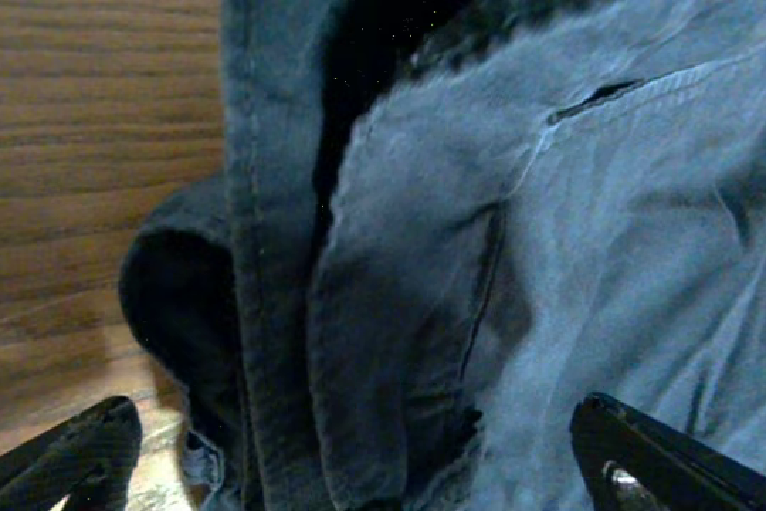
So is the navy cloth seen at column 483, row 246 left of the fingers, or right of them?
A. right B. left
A. right

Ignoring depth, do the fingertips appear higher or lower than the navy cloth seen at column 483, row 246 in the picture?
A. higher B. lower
B. lower

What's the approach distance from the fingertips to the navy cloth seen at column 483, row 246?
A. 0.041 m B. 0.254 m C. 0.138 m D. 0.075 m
D. 0.075 m

